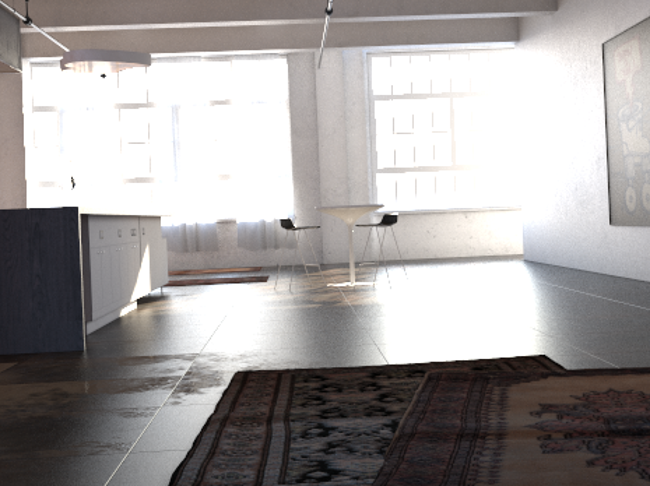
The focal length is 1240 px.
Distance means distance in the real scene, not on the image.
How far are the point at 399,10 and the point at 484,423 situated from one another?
12.5 m

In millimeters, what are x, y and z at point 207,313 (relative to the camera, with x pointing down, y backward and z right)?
(631, -11175, -1047)

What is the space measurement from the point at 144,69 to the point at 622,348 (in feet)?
53.6

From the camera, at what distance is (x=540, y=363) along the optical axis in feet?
20.7

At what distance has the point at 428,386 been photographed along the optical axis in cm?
562

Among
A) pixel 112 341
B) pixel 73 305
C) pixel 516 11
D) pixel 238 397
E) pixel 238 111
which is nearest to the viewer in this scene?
pixel 238 397

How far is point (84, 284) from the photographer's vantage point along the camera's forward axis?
9.43m

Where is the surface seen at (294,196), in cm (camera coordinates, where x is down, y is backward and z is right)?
(-84, -2206, -54)

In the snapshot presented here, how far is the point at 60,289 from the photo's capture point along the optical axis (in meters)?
8.31

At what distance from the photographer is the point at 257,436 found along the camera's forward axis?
456cm

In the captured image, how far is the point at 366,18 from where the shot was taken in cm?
1658

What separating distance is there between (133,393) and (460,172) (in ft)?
55.1

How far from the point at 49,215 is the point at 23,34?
38.1 ft

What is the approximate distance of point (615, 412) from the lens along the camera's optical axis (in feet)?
15.2

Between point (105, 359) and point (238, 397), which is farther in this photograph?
point (105, 359)

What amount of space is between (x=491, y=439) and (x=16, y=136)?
52.4ft

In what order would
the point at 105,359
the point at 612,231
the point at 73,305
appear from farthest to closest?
the point at 612,231
the point at 73,305
the point at 105,359

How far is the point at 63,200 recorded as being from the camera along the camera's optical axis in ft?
71.6

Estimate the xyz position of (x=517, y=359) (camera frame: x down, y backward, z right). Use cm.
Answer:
(61, -650, 102)

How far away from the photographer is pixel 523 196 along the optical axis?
19.6m

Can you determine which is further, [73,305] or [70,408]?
[73,305]

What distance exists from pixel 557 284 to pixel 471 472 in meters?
9.57
